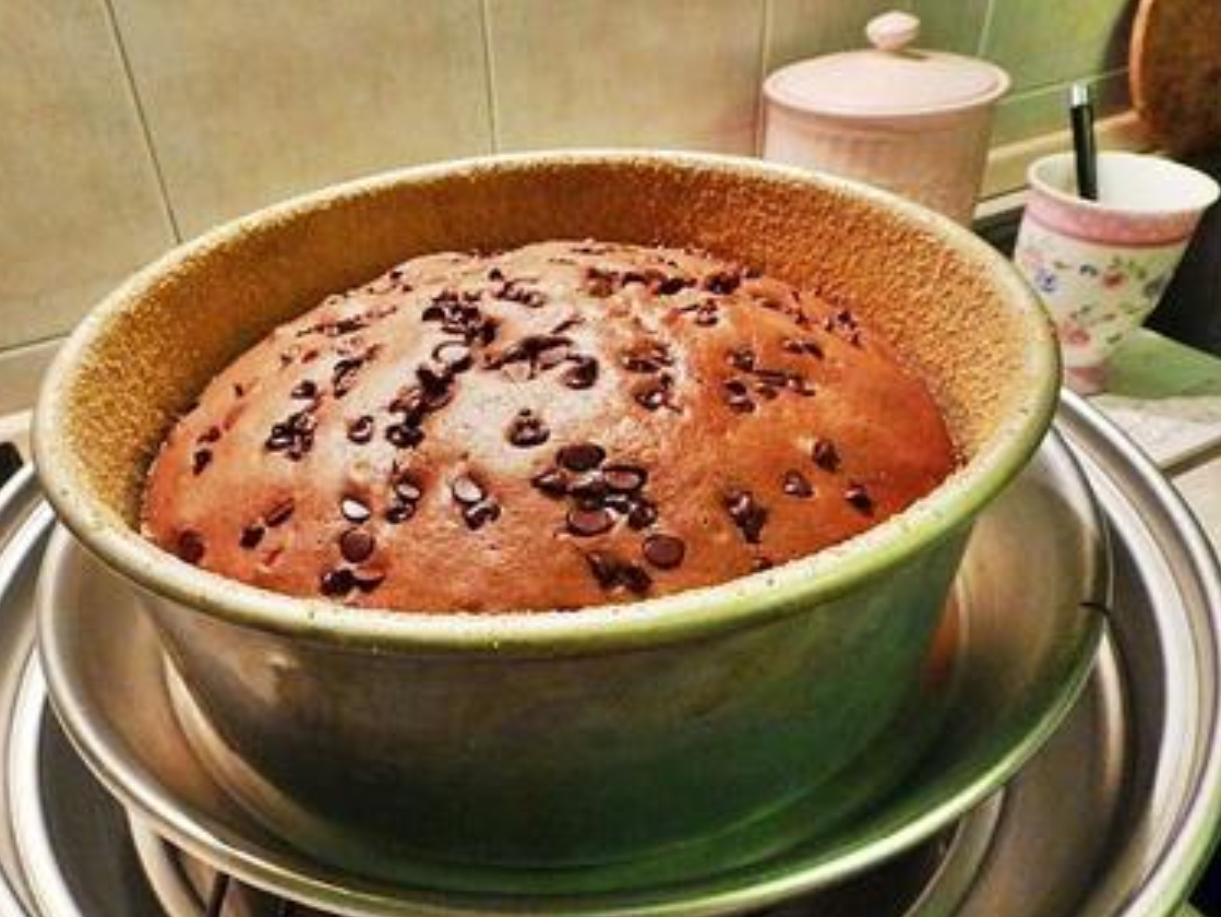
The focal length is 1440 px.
less depth (the chocolate cake vs the jar lid) = The chocolate cake.
length (the chocolate cake) = 0.205 metres.
grip width for the white ceramic jar = 0.100 metres.
longest side of the jar lid = 0.105 metres.
the floral mug major axis length = 0.098 metres.
